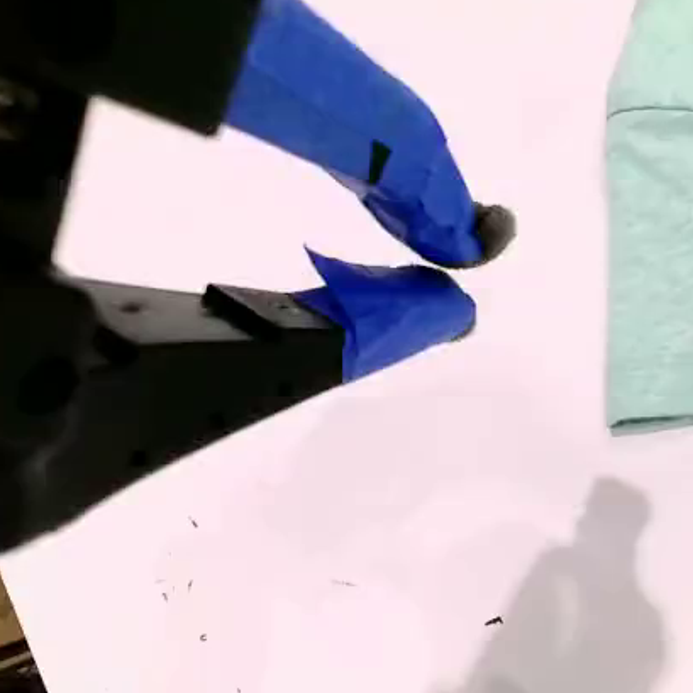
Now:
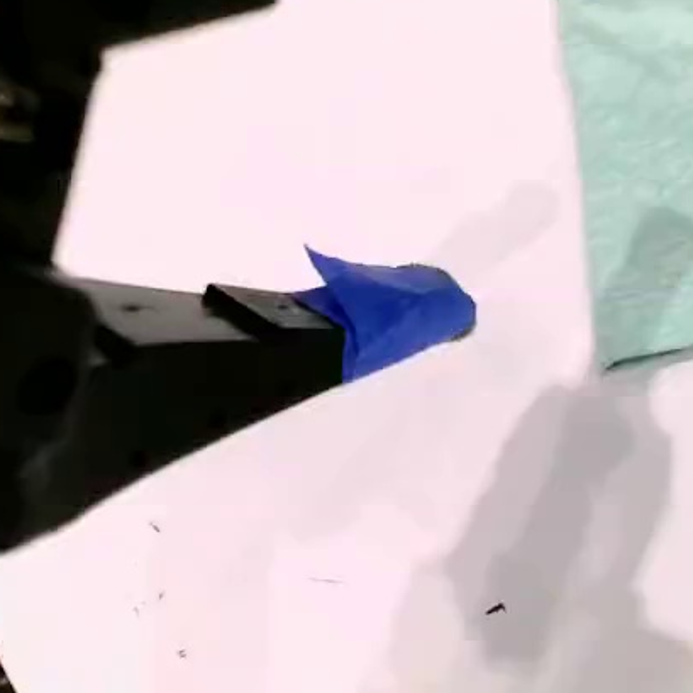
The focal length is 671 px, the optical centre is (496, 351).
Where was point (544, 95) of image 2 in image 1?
[586, 190]
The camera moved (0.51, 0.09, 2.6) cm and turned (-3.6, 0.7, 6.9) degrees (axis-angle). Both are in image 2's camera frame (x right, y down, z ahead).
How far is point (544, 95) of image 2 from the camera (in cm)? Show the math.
In image 1: (586, 190)
Lens distortion: small
With the camera's turn undone = (586, 190) rotated by (3.6, -0.7, -6.9) degrees = (556, 136)
Parallax in y = 136 − 95 = 41 px
Pixels from centre = 136 − 351 = -215 px
Depth = (focal length × move down − pixels from centre × move ahead) / parallax = (671 × 0.09 − (-215) × 2.6) / 41 = (60.39 − (-559)) / 41 = 619.39 / 41 = 15.1 cm
